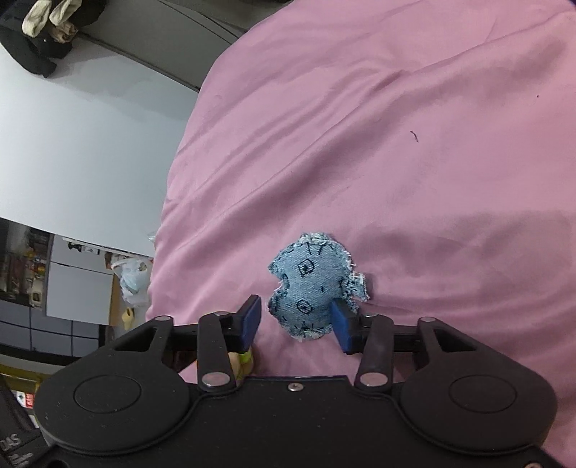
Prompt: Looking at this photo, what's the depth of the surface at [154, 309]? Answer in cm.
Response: Approximately 30.1 centimeters.

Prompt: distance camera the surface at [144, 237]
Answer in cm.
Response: The depth is 111.1 centimeters.

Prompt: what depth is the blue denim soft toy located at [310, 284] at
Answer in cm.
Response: Around 12.7 centimeters.

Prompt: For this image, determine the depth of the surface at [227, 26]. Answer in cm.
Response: The surface at [227, 26] sits about 75.2 centimeters away.

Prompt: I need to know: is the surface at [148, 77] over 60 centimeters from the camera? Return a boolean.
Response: true

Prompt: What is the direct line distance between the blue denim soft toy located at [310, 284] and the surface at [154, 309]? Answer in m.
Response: Around 0.265 meters, point to point.

